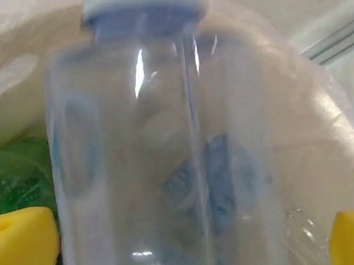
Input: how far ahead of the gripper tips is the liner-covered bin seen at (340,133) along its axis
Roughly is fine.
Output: 0.13 meters
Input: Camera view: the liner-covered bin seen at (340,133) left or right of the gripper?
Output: right
